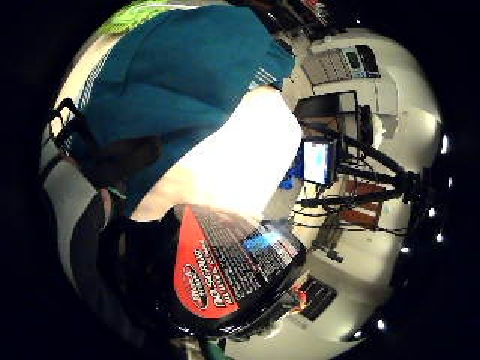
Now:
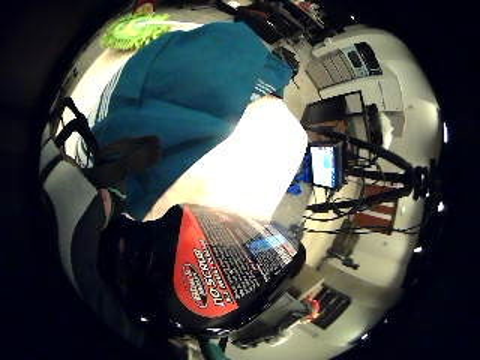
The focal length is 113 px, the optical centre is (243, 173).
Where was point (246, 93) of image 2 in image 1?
[245, 81]
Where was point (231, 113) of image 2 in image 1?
[227, 101]
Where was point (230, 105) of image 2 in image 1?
[226, 93]
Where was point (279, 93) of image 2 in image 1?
[279, 84]
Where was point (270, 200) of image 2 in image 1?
[263, 194]
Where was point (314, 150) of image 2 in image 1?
[307, 146]
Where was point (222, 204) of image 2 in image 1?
[214, 199]
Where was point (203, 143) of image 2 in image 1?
[194, 132]
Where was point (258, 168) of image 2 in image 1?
[252, 162]
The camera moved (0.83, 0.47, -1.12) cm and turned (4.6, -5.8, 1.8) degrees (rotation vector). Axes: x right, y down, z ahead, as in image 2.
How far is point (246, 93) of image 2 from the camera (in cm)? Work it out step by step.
Match in image 1: (245, 81)
Lens distortion: too large to triangulate
Estimated depth ≈ 15.3 cm
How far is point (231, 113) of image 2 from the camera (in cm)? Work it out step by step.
Match in image 1: (227, 101)
Lens distortion: too large to triangulate
Estimated depth ≈ 16.2 cm
